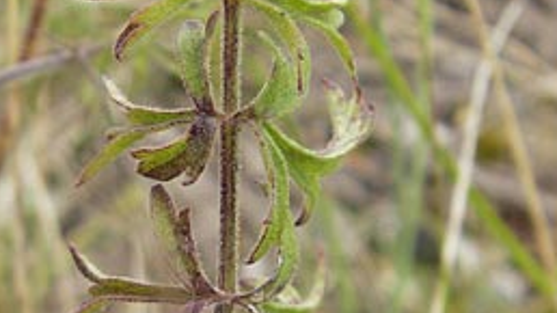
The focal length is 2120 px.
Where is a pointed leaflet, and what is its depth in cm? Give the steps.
Position in the image: (277, 221)
Endpoints: (262, 130), (279, 290)
Span in pixels = sqrt((279 - 262)^2 + (290 - 130)^2) = 161 px
Actual span: about 1.2 cm
Depth = focal length * actual span / span in pixels = 2120 * 1.2 / 161 = 15.8 cm
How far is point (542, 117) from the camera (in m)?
0.493
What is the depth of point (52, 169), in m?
0.416
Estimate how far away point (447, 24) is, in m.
0.522
